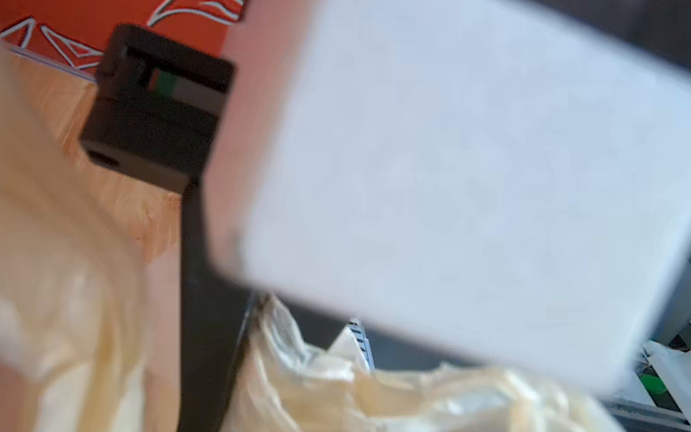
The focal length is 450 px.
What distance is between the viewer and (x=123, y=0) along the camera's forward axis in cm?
58.3

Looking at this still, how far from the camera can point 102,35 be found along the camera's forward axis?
0.607 m

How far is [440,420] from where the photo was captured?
0.096 metres

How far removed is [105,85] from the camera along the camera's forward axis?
69 millimetres

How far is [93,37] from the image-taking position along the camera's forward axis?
0.606 meters

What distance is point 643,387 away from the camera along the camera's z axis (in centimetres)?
88.4
